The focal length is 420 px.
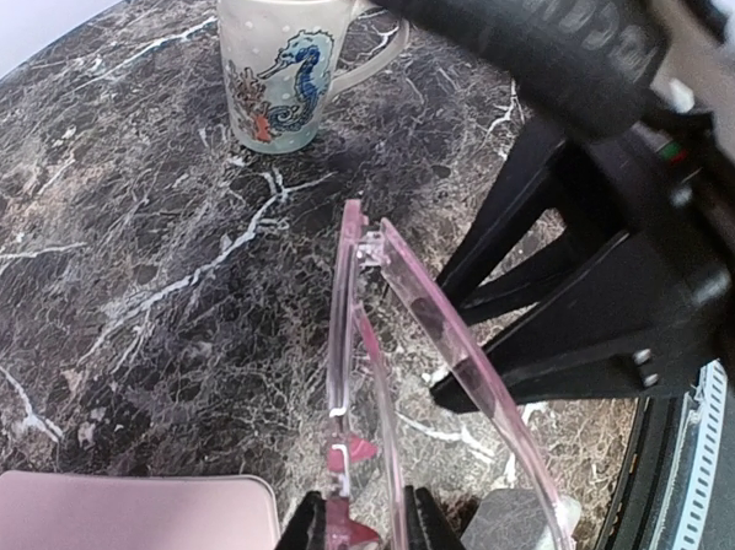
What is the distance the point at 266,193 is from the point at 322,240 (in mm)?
57

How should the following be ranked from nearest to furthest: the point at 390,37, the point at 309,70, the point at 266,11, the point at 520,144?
the point at 520,144 < the point at 266,11 < the point at 309,70 < the point at 390,37

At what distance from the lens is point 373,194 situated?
1.060 ft

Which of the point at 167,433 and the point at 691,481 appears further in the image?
the point at 691,481

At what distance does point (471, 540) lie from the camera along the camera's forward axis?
0.624 feet

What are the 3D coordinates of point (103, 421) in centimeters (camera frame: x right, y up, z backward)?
(-15.6, -8.7, -20.6)

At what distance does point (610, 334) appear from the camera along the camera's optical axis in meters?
0.077

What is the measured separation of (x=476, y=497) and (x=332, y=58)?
0.301 meters

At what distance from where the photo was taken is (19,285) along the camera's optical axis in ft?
0.744

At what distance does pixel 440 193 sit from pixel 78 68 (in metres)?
0.390

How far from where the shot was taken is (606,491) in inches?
9.78

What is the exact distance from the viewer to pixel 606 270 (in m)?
0.082

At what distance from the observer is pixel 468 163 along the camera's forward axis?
1.193 feet

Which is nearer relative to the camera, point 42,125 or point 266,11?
point 266,11

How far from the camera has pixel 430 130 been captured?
374mm

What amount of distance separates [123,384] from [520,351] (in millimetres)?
226

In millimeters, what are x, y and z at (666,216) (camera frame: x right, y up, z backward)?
(64, 13, -74)

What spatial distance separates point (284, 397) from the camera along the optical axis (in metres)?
0.240

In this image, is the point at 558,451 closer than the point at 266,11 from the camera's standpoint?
No

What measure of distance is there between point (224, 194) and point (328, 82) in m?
0.112

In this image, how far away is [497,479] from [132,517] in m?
0.216

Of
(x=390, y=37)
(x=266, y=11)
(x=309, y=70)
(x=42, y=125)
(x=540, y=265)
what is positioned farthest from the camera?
(x=390, y=37)

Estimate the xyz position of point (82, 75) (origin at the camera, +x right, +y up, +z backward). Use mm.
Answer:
(-287, 205, -328)
